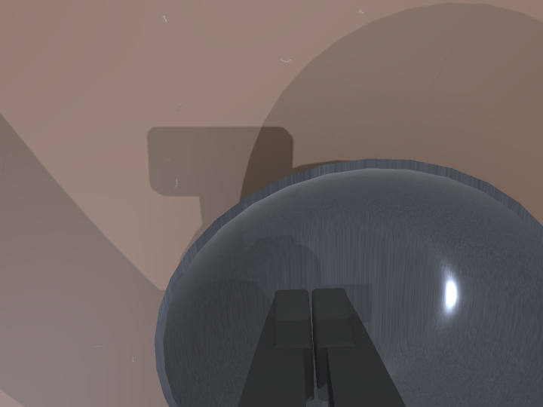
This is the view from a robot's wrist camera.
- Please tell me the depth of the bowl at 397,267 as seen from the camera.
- 20.2 cm
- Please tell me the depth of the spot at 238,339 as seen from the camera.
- 20.4 cm
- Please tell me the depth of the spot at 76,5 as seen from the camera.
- 16.7 cm
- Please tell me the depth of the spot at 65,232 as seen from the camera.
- 19.9 cm
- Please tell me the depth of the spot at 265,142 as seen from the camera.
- 18.6 cm
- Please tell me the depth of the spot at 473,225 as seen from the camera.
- 17.5 cm
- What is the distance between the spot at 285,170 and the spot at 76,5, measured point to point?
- 9.4 cm
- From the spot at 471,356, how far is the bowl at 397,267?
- 4.8 cm
